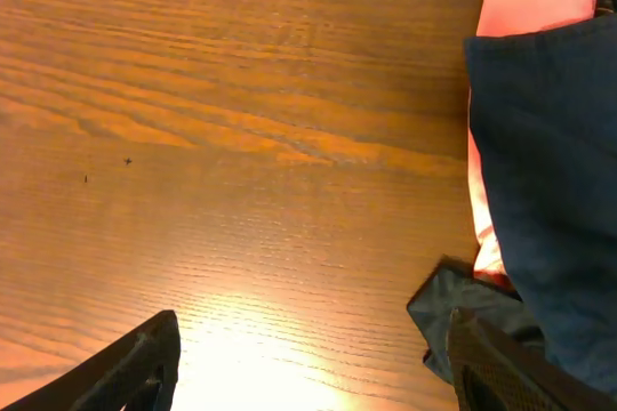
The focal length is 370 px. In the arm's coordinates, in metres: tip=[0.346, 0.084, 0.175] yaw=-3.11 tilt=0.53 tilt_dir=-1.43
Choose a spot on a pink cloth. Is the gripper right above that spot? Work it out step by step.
Pink cloth: at (511, 17)
Going straight down, the gripper lands at: (328, 274)
Gap right in the picture ≈ 0.137 m
Gap up in the picture ≈ 0.190 m
Picture right, in the arm's axes = (cos(yaw), sin(yaw)) = (cos(-3.11), sin(-3.11)) = (-1.000, -0.032)
Picture up, in the arm's axes = (-sin(yaw), cos(yaw)) = (0.032, -1.000)
Move = gap right × picture right + gap up × picture up = 0.137 × (-1.000, -0.032) + 0.190 × (0.032, -1.000) = (-0.131, -0.194) m
Goal = tip + move = (0.346, 0.084) + (-0.131, -0.194) = (0.215, -0.110) m
Distance to move = √((-0.131)² + (-0.194)²) = 0.234 m
Lined up (within 0.02 m)? 0.234 ≥ 0.02, so no
